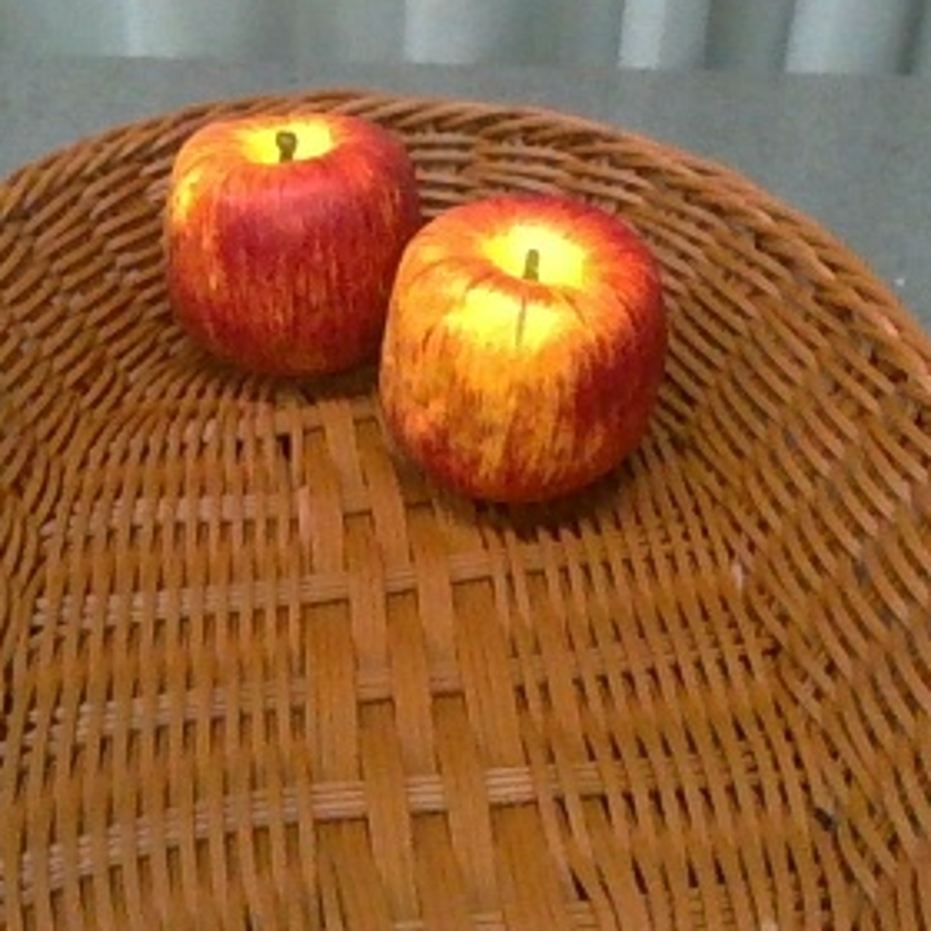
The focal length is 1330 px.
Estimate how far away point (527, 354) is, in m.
0.285
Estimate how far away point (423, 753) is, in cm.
25.9
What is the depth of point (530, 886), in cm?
23.5
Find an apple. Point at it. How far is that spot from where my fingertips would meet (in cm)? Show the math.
Where the fingertips would meet: at (477, 535), depth ≈ 10.2 cm
Apple: at (523, 357), depth ≈ 28.5 cm
Ahead = object depth - fingertip depth = 28.5 - 10.2 = 18.3 cm
Right of the fingertips ≈ 2.9 cm
Down from the fingertips ≈ -0.5 cm
Straight-line distance = √(ahead² + right² + down²) = √(18.3² + 2.9² + (-0.5)²) = 18.5 cm
